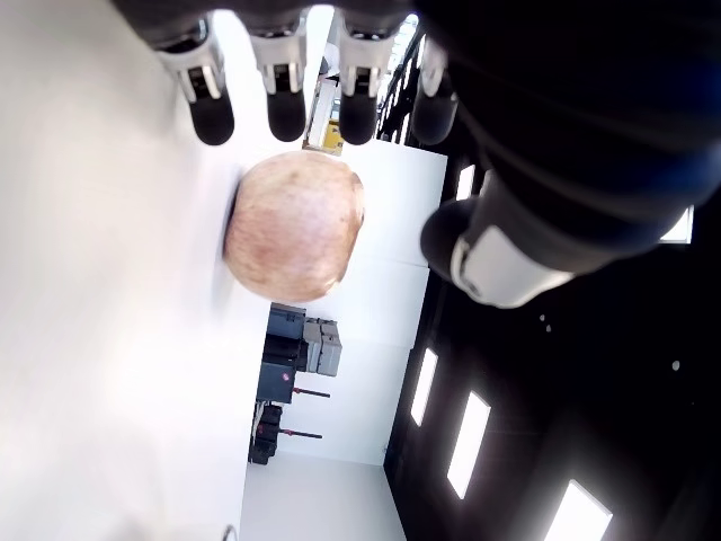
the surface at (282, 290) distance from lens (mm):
241
